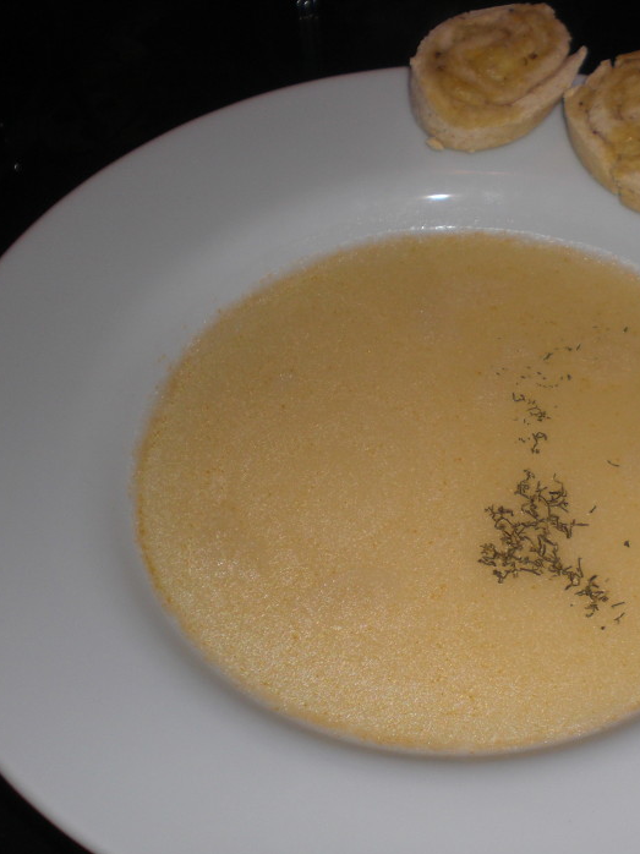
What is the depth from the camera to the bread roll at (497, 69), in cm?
41.0
